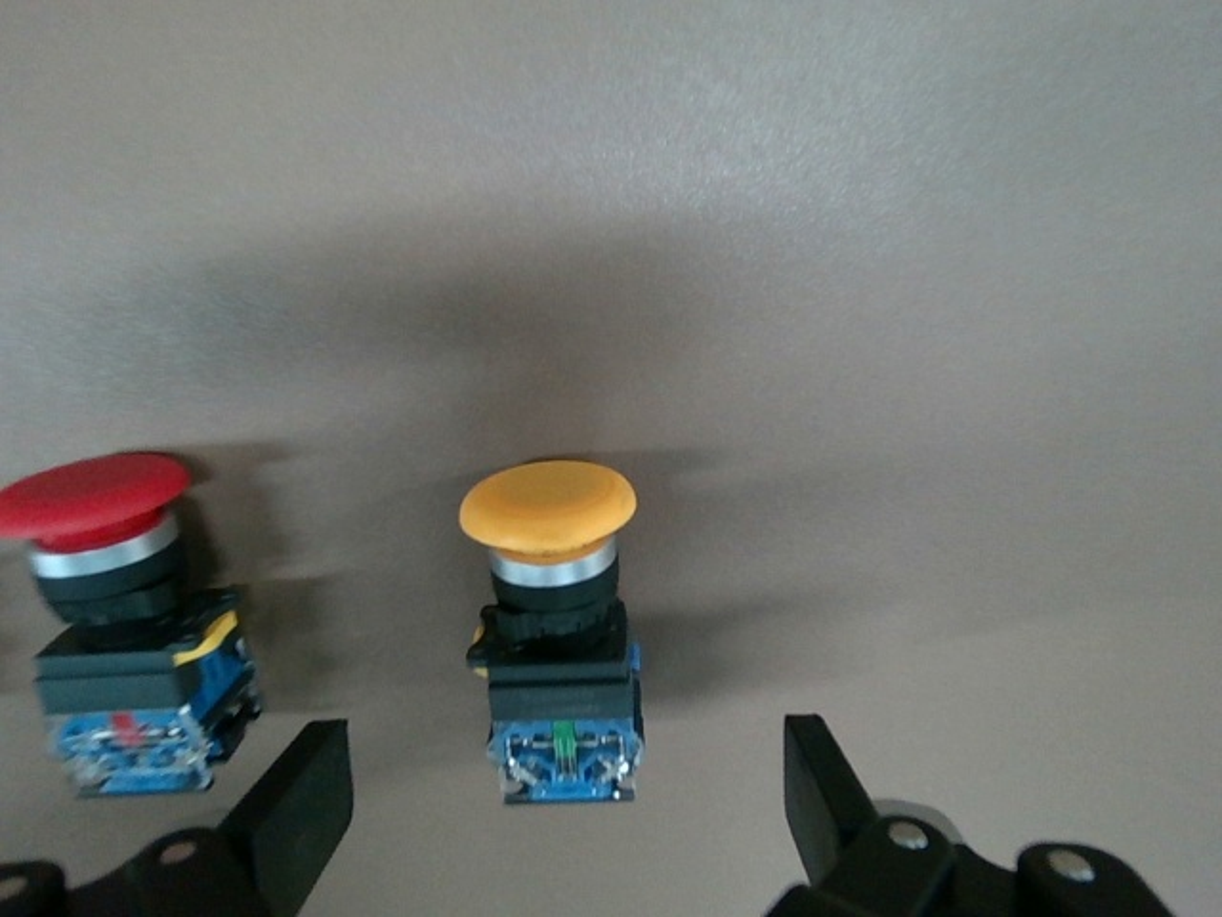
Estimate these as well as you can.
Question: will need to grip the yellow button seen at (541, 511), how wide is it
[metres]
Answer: About 0.038m.

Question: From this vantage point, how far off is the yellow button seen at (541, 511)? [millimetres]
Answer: About 162mm.

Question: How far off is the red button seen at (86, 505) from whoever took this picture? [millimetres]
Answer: About 159mm.

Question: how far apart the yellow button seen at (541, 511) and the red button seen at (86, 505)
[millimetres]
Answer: About 98mm.

